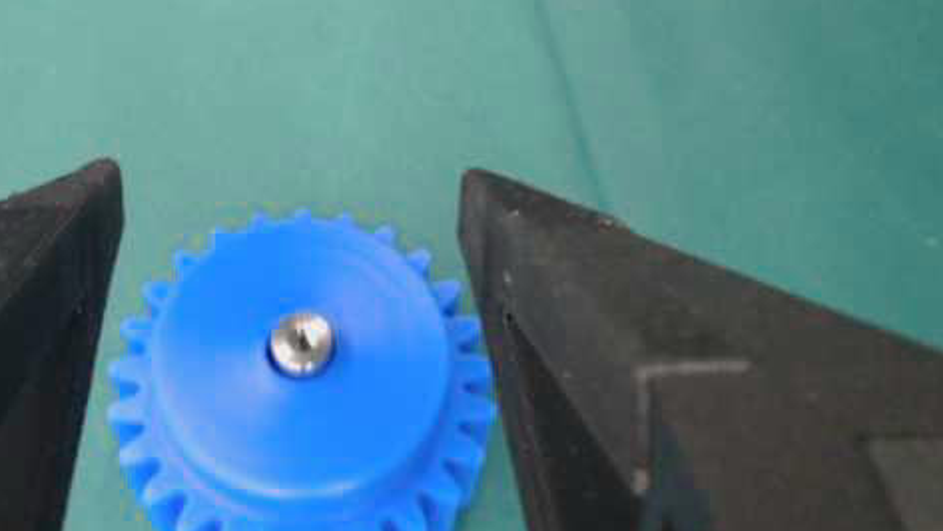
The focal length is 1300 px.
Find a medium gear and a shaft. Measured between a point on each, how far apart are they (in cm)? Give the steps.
Medium gear: pixel (304, 408), depth ≈ 24.6 cm
Shaft: pixel (300, 344), depth ≈ 25.1 cm
Gap across the image ≈ 1.1 cm
Depth gap = 25.1 − 24.6 = 0.5 cm
Distance = √(gap across the image² + depth gap²) = √(1.1² + 0.5²) = 1.2 cm
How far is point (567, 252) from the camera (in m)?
0.122
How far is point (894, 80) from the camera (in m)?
0.335
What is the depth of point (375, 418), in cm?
24.5
